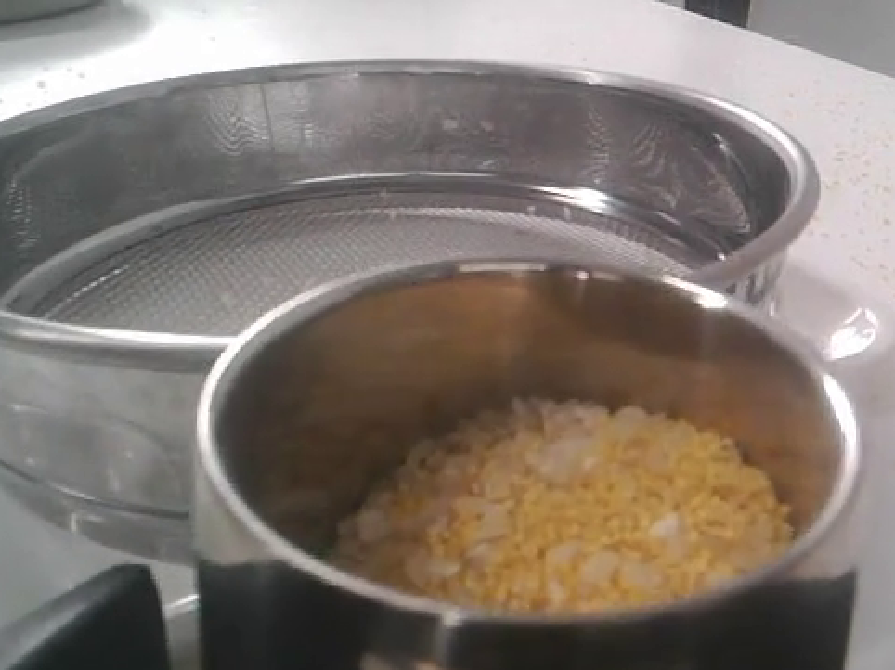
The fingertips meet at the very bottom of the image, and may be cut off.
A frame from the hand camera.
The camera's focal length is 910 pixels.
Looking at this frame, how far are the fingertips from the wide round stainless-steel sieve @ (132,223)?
Roughly 0.226 m
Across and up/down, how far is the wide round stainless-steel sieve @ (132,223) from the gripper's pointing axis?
0.124 m to the left; 0.025 m up
